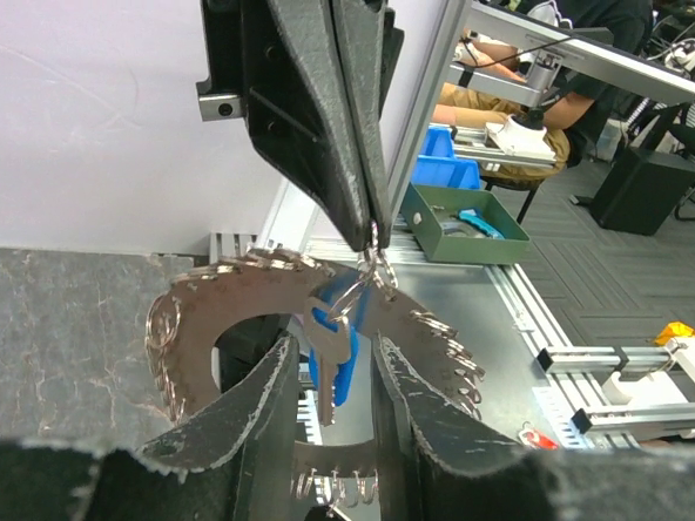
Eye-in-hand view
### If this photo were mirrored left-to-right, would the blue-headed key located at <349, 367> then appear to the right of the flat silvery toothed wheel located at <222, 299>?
no

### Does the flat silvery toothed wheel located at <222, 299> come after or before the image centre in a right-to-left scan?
after

